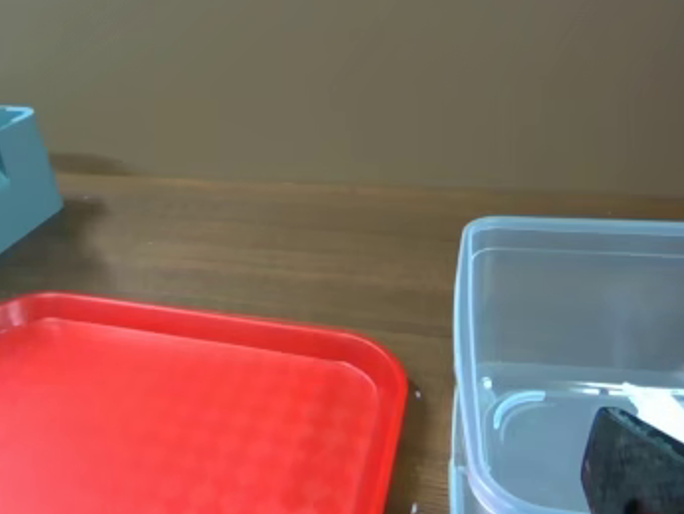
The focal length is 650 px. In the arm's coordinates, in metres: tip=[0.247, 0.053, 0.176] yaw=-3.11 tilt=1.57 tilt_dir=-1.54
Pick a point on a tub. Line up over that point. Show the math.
Tub: pixel (679, 340)
Spot straight below the gripper: below the image
Gap right in the image ≈ 0.207 m
Gap up in the image ≈ 0.215 m
Image right, in the arm's axes = (cos(yaw), sin(yaw)) = (cos(-3.11), sin(-3.11)) = (-1.000, -0.032)
Image up, in the arm's axes = (-sin(yaw), cos(yaw)) = (0.032, -1.000)
Move = gap right × image right + gap up × image up = 0.207 × (-1.000, -0.032) + 0.215 × (0.032, -1.000) = (-0.200, -0.222) m
Goal = tip + move = (0.247, 0.053) + (-0.200, -0.222) = (0.047, -0.169) m
Length of the move = √((-0.200)² + (-0.222)²) = 0.299 m
Lined up before moving (within 0.02 m)? 0.299 ≥ 0.02, so no
